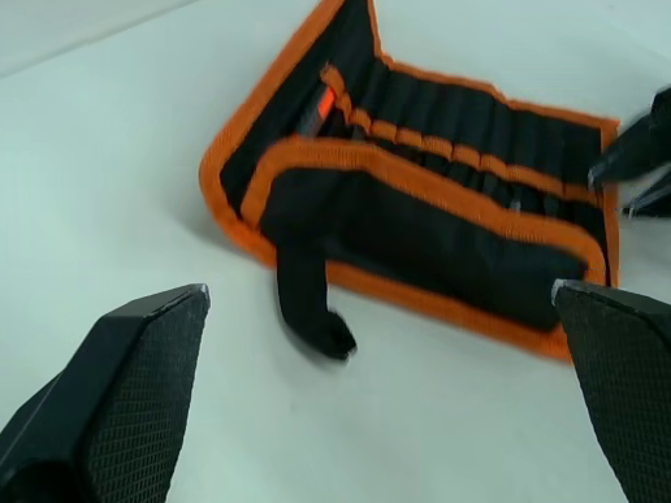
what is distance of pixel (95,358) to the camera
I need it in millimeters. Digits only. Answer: 67
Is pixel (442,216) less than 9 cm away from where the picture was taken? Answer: no
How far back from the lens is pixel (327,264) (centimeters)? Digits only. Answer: 21.4
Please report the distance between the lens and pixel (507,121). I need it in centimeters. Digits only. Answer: 29.0
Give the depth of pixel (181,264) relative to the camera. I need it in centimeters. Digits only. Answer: 21.6
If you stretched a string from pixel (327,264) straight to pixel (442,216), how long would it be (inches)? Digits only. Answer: 2.0
